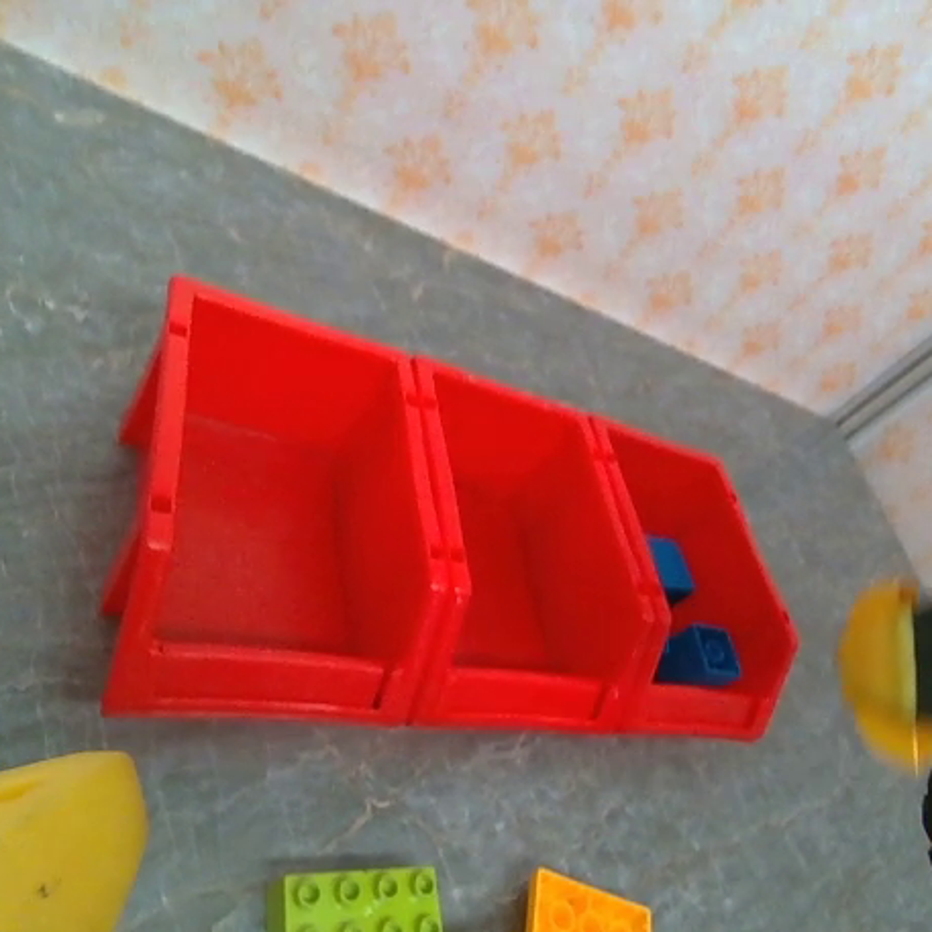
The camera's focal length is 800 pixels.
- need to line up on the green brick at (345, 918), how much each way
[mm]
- The in-plane displacement between the gripper axis and the green brick at (345, 918) amounts to 67 millimeters to the left and 198 millimeters down.
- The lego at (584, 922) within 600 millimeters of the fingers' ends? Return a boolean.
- True
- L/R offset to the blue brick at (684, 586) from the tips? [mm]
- The lateral move that lines the hand up with the blue brick at (684, 586) is 100 millimeters to the right.
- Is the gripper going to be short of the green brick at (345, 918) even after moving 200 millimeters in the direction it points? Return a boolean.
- False
